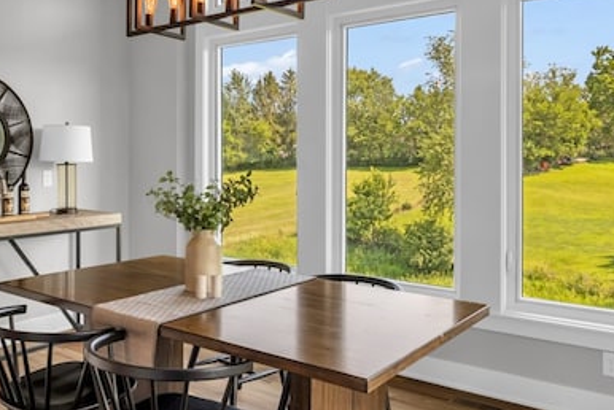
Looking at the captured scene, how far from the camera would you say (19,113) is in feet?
13.2

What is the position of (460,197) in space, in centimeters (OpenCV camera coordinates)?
(82, -4, 350)

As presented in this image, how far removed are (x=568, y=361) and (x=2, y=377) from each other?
2599mm

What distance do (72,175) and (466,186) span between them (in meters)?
2.72

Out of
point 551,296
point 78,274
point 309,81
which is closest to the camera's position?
point 78,274

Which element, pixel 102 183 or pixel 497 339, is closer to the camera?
pixel 497 339

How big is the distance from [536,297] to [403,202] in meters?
0.87

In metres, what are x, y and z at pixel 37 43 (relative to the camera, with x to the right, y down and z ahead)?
(-1.87, -1.12, 4.11)

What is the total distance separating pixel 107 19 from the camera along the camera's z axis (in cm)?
459

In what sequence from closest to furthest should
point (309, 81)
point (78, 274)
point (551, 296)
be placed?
point (78, 274) → point (551, 296) → point (309, 81)

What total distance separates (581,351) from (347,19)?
7.28ft

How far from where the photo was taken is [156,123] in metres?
4.68

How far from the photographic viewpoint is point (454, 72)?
140 inches

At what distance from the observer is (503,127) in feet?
11.0

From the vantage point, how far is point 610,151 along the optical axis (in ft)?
10.4

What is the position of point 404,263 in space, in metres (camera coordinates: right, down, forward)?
(0.57, 0.34, 3.81)

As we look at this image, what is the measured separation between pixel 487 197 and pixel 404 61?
93 centimetres

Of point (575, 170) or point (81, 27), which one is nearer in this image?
point (575, 170)

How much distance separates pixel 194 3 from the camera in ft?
7.86

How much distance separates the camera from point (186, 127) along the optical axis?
462 centimetres

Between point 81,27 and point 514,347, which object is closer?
point 514,347

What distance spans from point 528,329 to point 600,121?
3.58ft

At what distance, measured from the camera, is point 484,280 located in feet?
11.4
